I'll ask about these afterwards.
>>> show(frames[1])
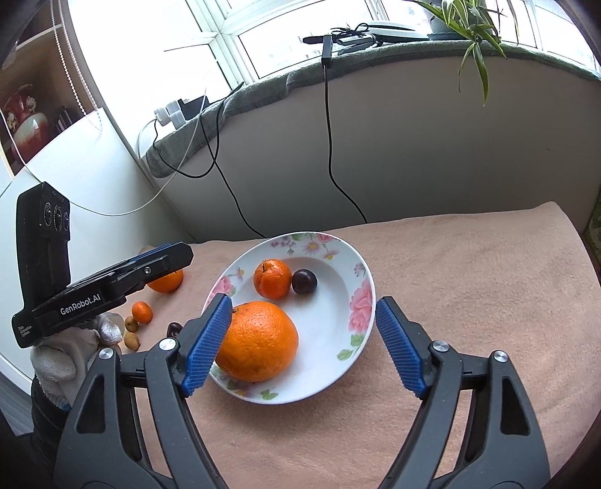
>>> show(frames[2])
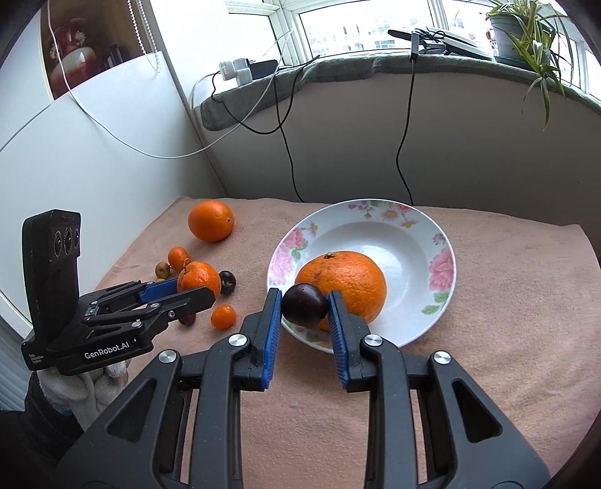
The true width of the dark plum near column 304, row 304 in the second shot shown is 2 cm.
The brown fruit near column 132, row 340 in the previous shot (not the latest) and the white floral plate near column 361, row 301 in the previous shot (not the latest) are 34 cm apart.
